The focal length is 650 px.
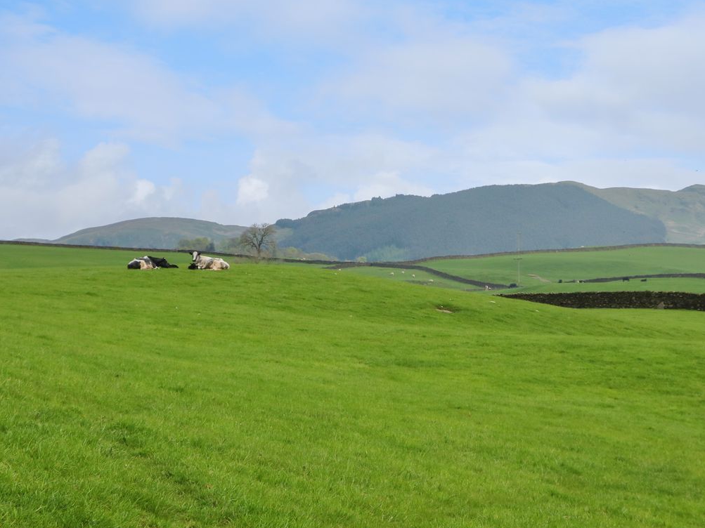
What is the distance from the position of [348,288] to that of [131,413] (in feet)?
128

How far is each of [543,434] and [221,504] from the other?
14.2m

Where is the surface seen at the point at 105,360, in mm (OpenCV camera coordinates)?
(-7674, 3012, 20508)

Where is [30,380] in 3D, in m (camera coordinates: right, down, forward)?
(-7.40, 2.69, 15.25)

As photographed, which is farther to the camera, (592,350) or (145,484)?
(592,350)

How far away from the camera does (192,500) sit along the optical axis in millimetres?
10125

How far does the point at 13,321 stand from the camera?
2737 centimetres

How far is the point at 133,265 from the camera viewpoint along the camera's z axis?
58.0 m

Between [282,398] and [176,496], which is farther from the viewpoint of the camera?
[282,398]

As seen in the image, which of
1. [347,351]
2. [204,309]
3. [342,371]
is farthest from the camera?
[204,309]

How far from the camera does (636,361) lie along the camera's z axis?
117 feet

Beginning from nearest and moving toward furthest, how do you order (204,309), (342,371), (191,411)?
(191,411), (342,371), (204,309)

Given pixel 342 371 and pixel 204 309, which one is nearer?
pixel 342 371

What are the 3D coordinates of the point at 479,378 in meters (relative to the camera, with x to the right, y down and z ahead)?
(5.92, 5.38, 30.38)

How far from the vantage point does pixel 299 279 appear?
181 feet

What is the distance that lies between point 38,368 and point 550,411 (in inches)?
723

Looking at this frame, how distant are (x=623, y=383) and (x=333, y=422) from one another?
65.9 feet

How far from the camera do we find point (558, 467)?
18.0 m

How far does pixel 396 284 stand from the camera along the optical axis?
2264 inches

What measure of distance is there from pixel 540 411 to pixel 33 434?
63.3 feet

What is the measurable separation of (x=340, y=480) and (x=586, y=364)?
2519 cm

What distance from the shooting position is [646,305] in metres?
69.3

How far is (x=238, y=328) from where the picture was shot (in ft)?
116
